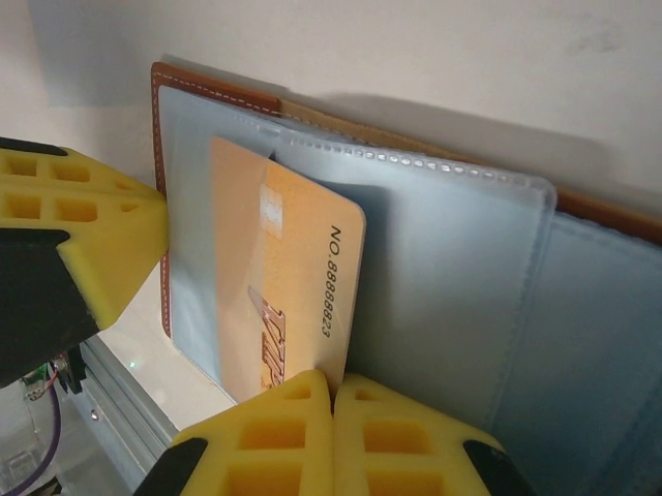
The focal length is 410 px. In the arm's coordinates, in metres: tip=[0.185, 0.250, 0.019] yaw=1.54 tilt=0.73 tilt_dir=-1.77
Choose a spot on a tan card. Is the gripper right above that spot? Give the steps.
Tan card: at (288, 235)
Spot straight below the gripper: (359, 373)
Error right in the image ≈ -0.012 m
Error up in the image ≈ 0.037 m
Image right, in the arm's axes = (cos(yaw), sin(yaw)) = (cos(1.54), sin(1.54)) = (0.031, 1.000)
Image up, in the arm's axes = (-sin(yaw), cos(yaw)) = (-1.000, 0.031)
Move = error right × image right + error up × image up = -0.012 × (0.031, 1.000) + 0.037 × (-1.000, 0.031) = (-0.037, -0.011) m
New position = tip + move = (0.185, 0.250) + (-0.037, -0.011) = (0.148, 0.239) m
Length of the move = √((-0.037)² + (-0.011)²) = 0.039 m
Lined up (within 0.02 m)? 0.039 ≥ 0.02, so no
